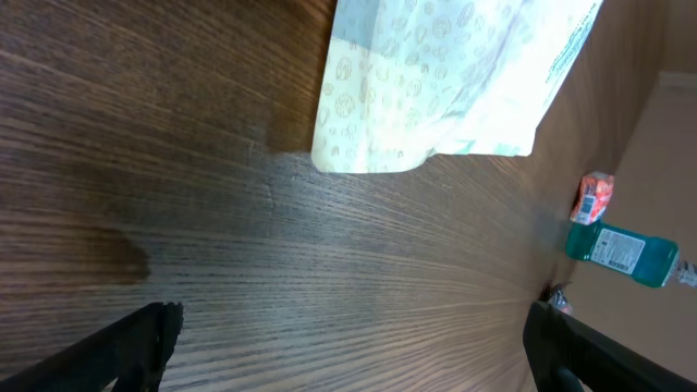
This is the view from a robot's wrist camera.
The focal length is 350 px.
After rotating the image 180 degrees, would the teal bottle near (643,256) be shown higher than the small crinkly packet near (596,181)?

yes

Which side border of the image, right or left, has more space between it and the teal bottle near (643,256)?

left

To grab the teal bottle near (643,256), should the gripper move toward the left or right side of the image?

right

